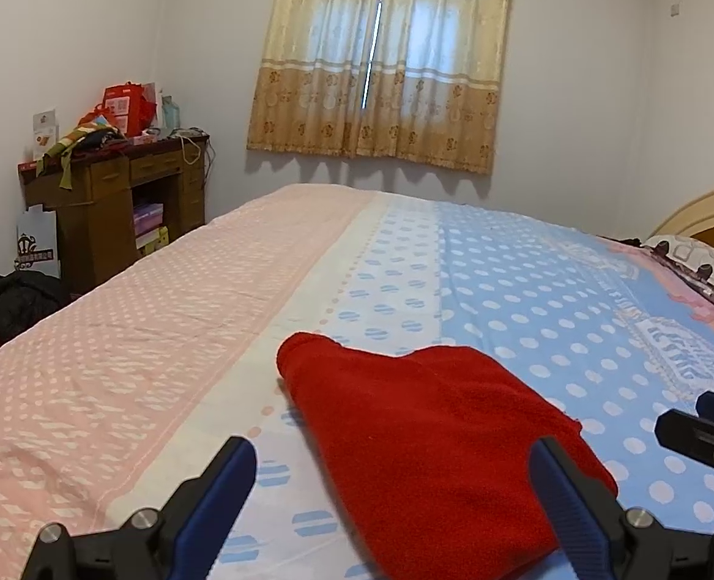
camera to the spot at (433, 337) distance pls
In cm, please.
Roughly 38.0 cm.
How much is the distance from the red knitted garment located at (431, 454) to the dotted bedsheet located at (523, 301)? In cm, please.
Straight line: 37.9 cm.
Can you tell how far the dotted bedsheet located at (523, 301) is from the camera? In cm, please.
Somewhere near 49.4 cm.
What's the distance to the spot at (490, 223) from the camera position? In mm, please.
I'd say 983 mm.
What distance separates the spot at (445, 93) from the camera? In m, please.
Its depth is about 1.612 m.
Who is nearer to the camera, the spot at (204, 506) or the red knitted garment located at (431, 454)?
The spot at (204, 506) is nearer.
